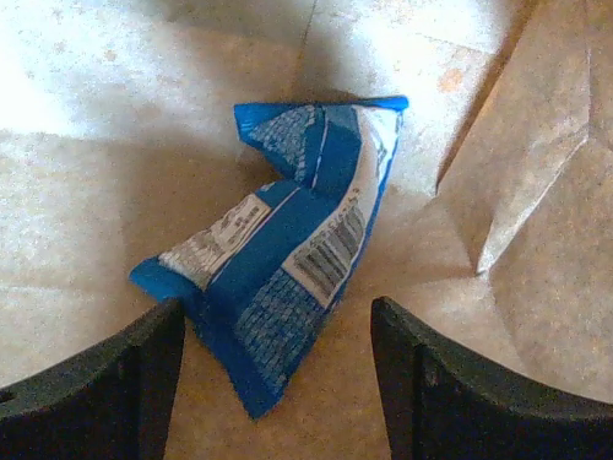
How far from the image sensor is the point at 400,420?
4.30 inches

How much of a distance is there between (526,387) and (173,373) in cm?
8.2

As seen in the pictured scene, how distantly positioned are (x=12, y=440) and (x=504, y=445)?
0.186 feet

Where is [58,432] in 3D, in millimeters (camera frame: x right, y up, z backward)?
(-32, -26, -59)

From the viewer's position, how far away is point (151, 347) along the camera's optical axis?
0.337ft

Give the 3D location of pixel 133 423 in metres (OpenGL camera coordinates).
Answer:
(-0.033, -0.037, -0.088)

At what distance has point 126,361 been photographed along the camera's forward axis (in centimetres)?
9.1

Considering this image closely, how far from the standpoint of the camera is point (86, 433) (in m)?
0.07

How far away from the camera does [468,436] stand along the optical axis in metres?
0.07

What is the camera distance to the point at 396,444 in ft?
0.37

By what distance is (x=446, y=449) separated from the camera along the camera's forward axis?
0.08 m

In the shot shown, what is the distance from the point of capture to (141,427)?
0.305 ft

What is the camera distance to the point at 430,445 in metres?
0.09

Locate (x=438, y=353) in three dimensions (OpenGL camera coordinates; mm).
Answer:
(26, -24, -95)
